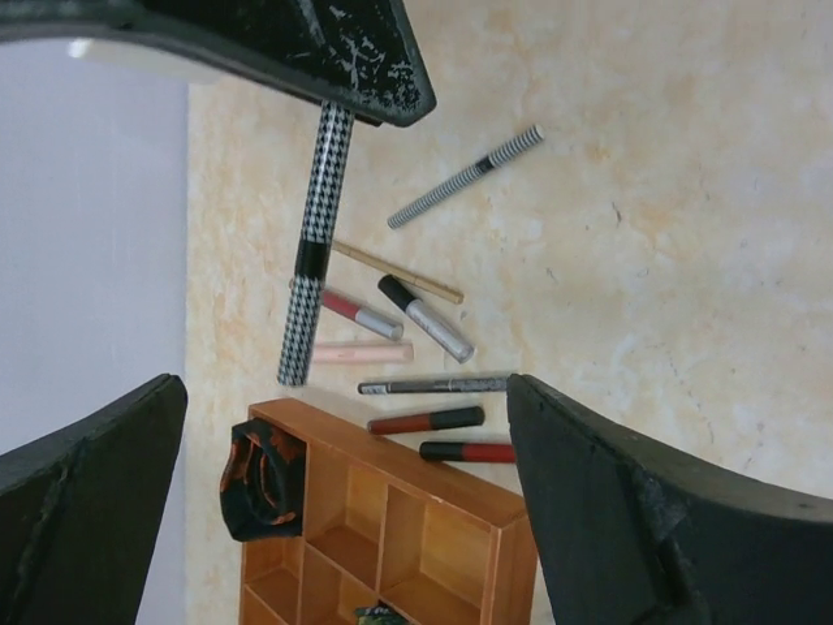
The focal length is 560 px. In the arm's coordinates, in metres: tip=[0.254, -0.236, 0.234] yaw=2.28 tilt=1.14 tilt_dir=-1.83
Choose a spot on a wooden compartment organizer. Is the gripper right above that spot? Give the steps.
Wooden compartment organizer: pixel (417, 541)
Spot straight below the gripper: (668, 346)
Offset right in the image ≈ -0.161 m
Offset up in the image ≈ -0.151 m
Image right, in the arm's axes = (cos(yaw), sin(yaw)) = (cos(2.28), sin(2.28)) = (-0.651, 0.759)
Image up, in the arm's axes = (-sin(yaw), cos(yaw)) = (-0.759, -0.651)
Move = offset right × image right + offset up × image up = -0.161 × (-0.651, 0.759) + (-0.151) × (-0.759, -0.651) = (0.219, -0.024) m
New position = tip + move = (0.254, -0.236) + (0.219, -0.024) = (0.473, -0.260) m
Distance to move = √(0.219² + (-0.024)²) = 0.220 m
Lined up (within 0.02 m)? 0.220 ≥ 0.02, so no
